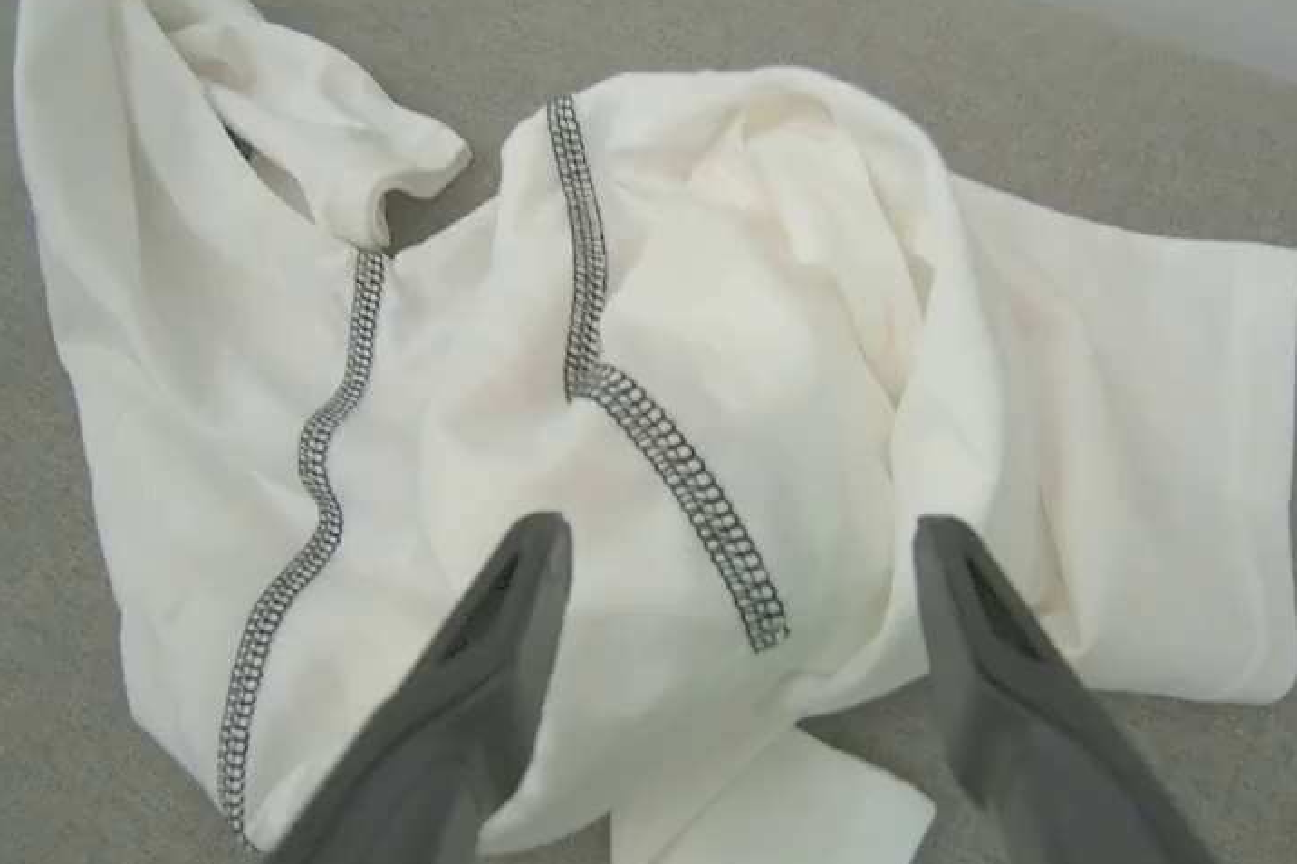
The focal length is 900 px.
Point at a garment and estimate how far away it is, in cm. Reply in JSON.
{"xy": [680, 375], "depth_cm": 17.9}
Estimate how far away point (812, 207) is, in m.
0.205
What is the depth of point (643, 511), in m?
0.171
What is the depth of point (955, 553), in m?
0.102
